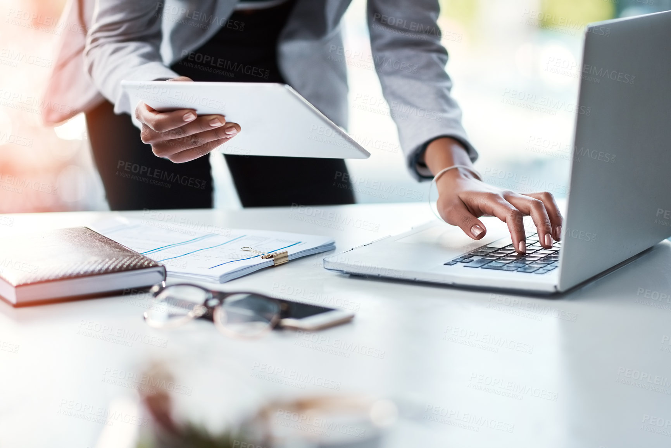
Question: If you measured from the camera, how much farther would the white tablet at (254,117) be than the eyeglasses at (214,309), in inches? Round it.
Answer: 7 inches

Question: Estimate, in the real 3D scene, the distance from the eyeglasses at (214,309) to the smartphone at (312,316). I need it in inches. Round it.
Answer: 3 inches

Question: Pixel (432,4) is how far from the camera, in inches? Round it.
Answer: 53 inches

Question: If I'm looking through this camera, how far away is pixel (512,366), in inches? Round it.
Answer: 28 inches

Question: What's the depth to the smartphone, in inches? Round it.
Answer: 30 inches

